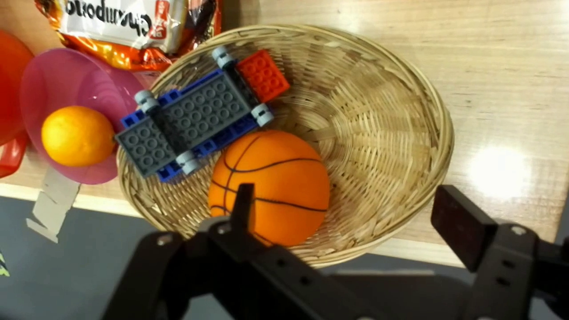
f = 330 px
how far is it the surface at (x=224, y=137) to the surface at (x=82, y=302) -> As the crow flies, the surface at (x=224, y=137) to the surface at (x=82, y=302) is 224.7 centimeters.
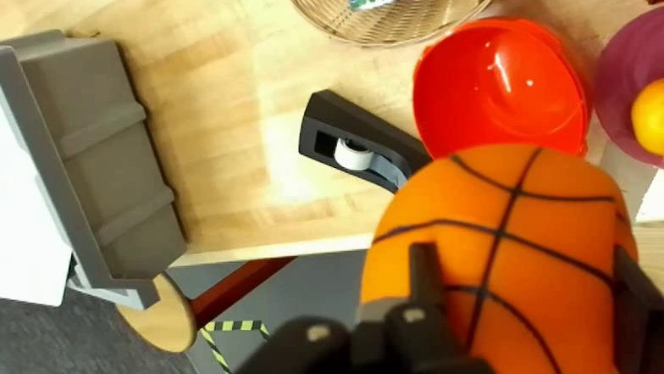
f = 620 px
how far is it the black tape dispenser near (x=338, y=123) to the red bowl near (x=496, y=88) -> As the crow flies, the black tape dispenser near (x=338, y=123) to the red bowl near (x=496, y=88) is 15.7 centimeters.
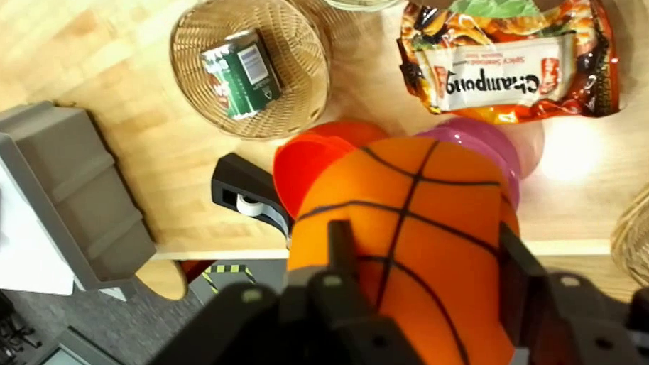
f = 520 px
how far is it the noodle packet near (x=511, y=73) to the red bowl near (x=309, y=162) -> As the crow flies, the noodle packet near (x=511, y=73) to the red bowl near (x=309, y=162) is 25.6 centimeters.
